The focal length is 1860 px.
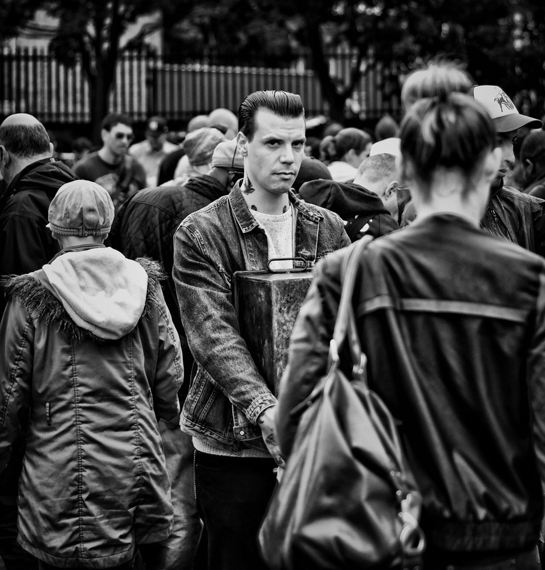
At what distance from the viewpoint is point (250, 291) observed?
7004mm

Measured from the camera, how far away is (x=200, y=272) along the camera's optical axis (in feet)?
23.9

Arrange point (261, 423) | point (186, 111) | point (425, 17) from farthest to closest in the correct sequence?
point (186, 111) → point (425, 17) → point (261, 423)

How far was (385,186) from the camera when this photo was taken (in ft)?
39.4

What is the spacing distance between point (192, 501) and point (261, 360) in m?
4.23

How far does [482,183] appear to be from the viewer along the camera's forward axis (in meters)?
5.02

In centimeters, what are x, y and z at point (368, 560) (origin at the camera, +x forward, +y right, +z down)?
(438, 23, 65)

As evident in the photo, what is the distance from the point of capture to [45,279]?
8.27 m

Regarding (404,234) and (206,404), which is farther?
(206,404)

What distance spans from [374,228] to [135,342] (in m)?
2.32

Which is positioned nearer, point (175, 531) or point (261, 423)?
point (261, 423)

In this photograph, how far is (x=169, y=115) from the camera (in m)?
46.4

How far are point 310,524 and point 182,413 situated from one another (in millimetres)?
3174

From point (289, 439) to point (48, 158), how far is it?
6847 mm

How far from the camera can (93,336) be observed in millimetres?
8180

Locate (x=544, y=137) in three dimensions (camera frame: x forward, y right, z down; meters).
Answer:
(14.26, 2.09, -1.13)

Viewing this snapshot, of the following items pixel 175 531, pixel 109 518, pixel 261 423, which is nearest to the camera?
pixel 261 423

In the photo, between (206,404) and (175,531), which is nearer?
(206,404)

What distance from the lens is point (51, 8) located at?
3878 centimetres

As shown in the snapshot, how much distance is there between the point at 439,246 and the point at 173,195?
678cm

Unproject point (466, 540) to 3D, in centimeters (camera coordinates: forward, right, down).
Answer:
(480, 50, 66)

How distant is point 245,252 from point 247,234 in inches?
3.4

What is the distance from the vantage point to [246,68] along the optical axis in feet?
161
